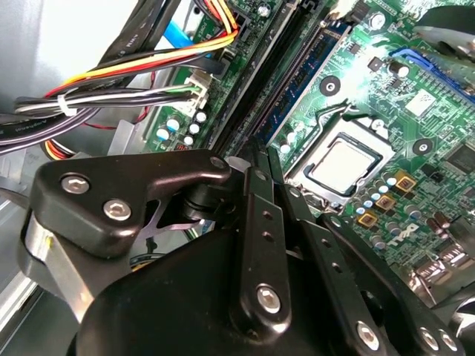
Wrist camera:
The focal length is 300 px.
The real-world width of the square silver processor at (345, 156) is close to 6 centimetres.
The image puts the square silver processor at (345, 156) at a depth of 19 centimetres.
